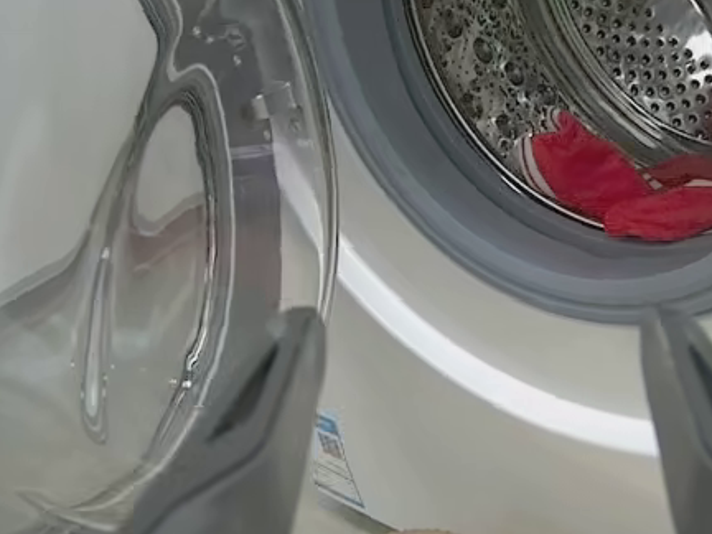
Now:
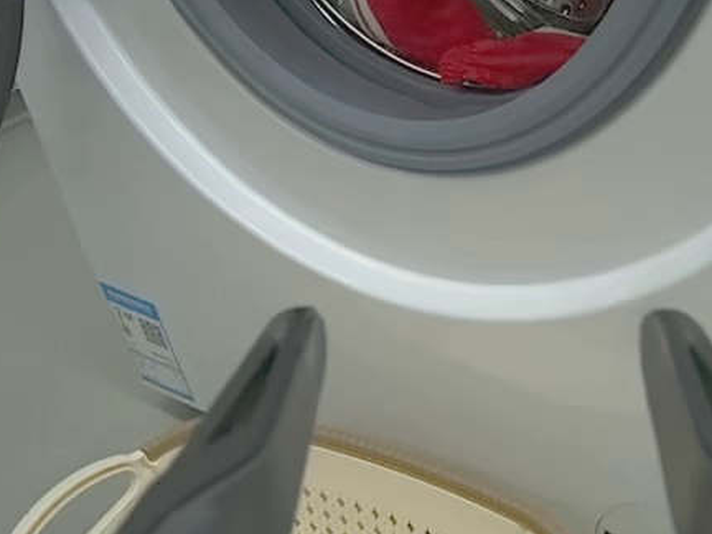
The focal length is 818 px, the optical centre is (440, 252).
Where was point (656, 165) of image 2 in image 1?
out of view
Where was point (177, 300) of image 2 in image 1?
[354, 418]
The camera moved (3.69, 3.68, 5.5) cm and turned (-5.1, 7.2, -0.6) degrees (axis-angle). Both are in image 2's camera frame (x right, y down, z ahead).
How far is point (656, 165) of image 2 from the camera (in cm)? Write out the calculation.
In image 1: out of view, so can't triangulate
Estimated depth ≈ 33.2 cm
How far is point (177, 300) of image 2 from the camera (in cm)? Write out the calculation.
In image 1: (354, 418)
Lens distortion: small
Corrected for the turn = (354, 418) rotated by (5.1, -7.2, 0.6) degrees = (249, 345)
Disparity in x = 249 − 177 = 72 px
Pixels from centre = 249 − 440 = -191 px
Depth = (focal length × move right − pixels from centre × move ahead) / disparity = (818 × 3.69 − (-191) × 5.5) / 72 = (3018.42 − (-1050.5)) / 72 = 4068.92 / 72 = 56.5 cm
